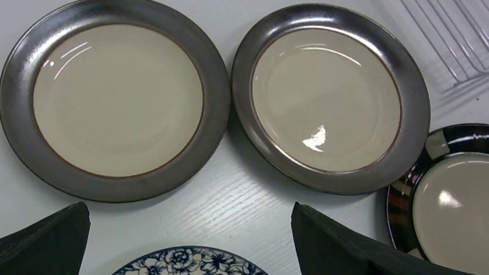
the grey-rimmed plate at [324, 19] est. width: 8.9 in
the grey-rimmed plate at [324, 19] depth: 15.9 in
